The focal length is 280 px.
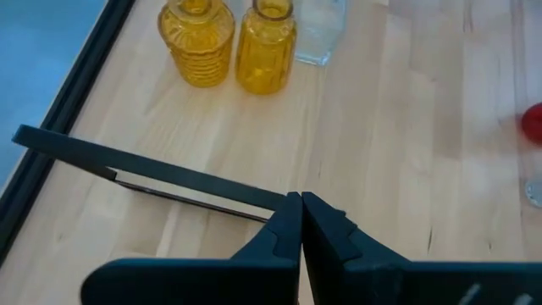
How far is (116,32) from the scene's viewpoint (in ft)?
1.202

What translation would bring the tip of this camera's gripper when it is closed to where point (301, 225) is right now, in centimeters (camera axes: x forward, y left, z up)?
(-3.4, 0.2, 0.0)

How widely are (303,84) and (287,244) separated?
0.302m

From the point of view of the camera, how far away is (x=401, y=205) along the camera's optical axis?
0.370 m

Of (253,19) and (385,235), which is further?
(385,235)

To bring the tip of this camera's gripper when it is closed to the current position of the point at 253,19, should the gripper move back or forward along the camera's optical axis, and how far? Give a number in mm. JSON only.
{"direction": "forward", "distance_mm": 127}

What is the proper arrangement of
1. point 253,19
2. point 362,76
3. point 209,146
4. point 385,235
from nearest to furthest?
point 253,19, point 209,146, point 385,235, point 362,76

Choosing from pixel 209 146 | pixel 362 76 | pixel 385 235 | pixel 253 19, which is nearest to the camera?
pixel 253 19

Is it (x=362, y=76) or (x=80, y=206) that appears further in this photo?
(x=362, y=76)

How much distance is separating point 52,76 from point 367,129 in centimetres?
140.1

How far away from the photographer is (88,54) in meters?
0.342

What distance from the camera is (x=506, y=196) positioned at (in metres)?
0.400

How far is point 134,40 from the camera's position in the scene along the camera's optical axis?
369 mm

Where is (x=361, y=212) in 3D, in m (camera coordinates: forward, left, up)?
(0.358, -0.115, -0.074)

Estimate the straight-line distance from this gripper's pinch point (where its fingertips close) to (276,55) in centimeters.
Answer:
19.6

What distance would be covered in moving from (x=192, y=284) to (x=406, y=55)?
502 mm

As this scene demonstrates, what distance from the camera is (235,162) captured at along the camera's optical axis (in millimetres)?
301

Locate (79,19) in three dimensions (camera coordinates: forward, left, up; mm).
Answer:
(1294, 926, 650)

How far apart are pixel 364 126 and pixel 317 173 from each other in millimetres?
103

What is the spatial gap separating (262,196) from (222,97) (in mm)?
191

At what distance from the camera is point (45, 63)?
1206 mm

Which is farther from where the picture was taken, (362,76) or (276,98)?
(362,76)

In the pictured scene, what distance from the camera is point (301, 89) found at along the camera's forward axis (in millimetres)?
340

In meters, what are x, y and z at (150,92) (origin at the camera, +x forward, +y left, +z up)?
(0.308, 0.139, 0.071)

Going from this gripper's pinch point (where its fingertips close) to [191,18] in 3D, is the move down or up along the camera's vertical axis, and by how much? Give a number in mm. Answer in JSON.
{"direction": "up", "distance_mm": 136}

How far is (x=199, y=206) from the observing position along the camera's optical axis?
31.8cm

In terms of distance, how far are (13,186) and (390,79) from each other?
1.661ft
